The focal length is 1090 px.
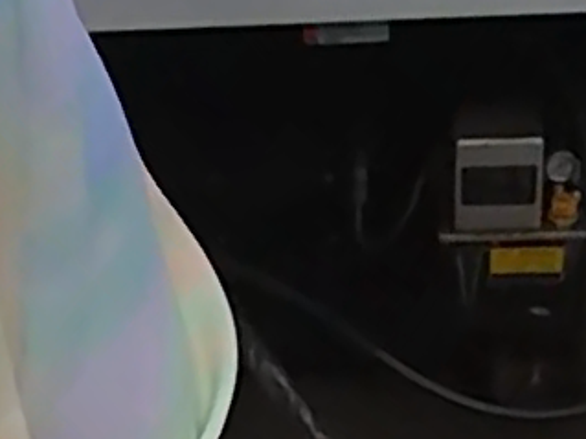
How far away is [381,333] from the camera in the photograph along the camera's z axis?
1.647 meters

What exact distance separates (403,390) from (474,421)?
4.46 inches

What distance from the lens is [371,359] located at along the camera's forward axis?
1622 millimetres

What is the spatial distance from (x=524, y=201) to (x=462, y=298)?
0.192 metres

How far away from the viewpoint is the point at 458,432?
62.24 inches

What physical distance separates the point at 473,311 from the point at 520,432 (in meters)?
0.190

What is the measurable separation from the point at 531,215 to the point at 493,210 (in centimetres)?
5.4

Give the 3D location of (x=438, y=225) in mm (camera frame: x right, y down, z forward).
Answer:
(209, 8, 1562)

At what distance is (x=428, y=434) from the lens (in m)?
1.596

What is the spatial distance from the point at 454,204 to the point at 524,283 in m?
0.161

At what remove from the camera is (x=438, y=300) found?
5.307ft

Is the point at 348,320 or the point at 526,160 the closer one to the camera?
the point at 526,160

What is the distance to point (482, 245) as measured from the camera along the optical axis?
61.07 inches

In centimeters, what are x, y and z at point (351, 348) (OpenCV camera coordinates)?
(8.9, 19.4, 163.7)

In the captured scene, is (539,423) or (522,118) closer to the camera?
(522,118)

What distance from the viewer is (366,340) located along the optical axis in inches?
64.27

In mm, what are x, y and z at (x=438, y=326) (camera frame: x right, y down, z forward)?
(219, 161, 1641)

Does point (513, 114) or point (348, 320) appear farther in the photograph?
point (348, 320)

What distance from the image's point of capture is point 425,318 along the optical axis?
1.637m

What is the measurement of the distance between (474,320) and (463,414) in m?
0.143

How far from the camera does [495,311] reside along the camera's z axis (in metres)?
1.621
